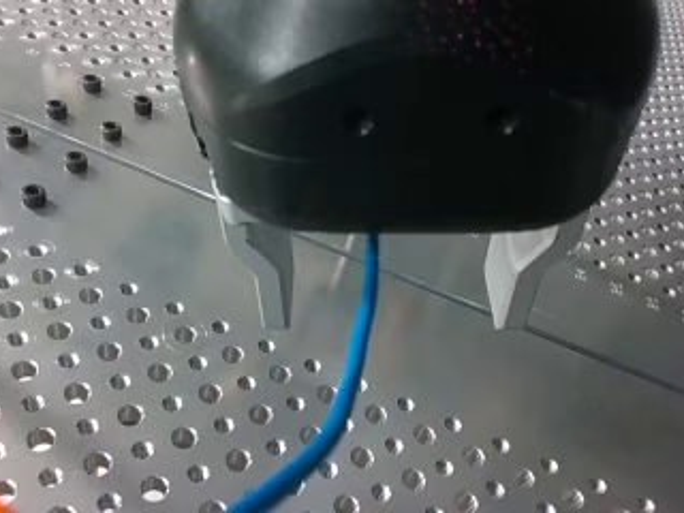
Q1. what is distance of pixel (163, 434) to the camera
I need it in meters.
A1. 0.222m

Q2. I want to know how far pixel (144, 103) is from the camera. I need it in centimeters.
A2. 34.5cm

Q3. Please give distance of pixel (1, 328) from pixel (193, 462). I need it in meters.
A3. 0.087m

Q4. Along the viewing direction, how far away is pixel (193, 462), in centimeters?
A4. 21.7cm

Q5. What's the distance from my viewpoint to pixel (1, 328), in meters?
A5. 0.235m

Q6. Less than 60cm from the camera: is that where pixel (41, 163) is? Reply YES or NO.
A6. YES

